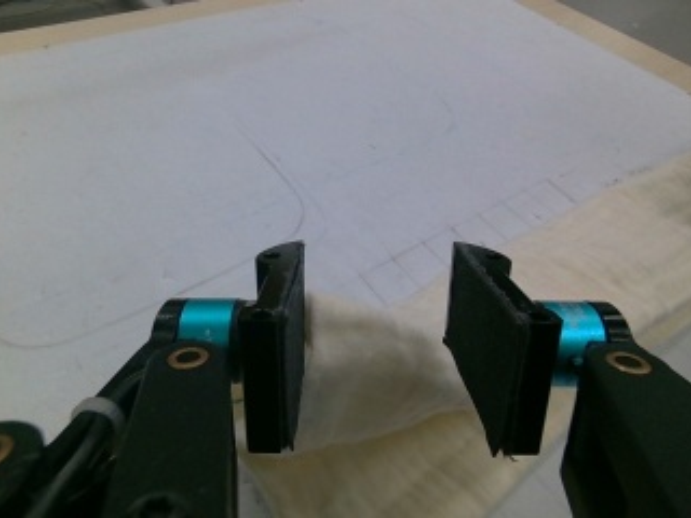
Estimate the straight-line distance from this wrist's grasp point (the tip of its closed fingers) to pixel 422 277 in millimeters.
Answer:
107

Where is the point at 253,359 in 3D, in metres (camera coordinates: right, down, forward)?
(-0.015, 0.016, 0.075)

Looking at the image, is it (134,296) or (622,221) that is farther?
(622,221)

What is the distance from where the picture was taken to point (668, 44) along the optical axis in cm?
206.3

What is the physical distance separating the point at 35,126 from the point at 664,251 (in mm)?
334

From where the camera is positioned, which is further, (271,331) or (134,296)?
(134,296)

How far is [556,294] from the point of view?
0.210 meters

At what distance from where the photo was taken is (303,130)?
27.8cm

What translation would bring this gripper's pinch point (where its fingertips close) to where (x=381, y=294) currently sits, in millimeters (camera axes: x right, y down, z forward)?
(9, 8, 94)

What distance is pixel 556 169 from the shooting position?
284 millimetres

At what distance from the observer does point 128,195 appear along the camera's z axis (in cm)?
22.6

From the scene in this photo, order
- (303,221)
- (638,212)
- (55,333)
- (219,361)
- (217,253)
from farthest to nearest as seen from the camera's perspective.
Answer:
(638,212) > (303,221) > (217,253) > (55,333) > (219,361)

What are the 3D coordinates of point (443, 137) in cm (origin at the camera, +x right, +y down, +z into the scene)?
(6.0, -7.5, 29.2)

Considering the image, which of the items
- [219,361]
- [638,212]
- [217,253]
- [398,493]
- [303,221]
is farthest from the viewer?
[638,212]

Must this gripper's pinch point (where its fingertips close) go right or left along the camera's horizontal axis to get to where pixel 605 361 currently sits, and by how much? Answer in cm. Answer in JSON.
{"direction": "right", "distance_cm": 3.2}

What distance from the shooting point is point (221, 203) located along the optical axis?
0.230m

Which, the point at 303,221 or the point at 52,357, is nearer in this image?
the point at 52,357

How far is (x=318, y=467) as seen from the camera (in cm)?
15.3

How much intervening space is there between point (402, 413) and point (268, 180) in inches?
5.79

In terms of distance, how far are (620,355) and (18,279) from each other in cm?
21.1

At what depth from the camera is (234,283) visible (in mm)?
201

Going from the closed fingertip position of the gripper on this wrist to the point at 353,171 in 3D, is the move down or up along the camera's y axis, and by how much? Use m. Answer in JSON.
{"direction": "up", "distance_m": 0.056}

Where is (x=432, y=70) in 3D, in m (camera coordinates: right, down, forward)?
(0.064, -0.139, 0.345)

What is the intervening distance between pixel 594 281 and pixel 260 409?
19.1cm

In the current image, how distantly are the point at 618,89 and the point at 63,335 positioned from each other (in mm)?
401

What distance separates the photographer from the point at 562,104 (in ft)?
1.102

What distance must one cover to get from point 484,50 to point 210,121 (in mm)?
233
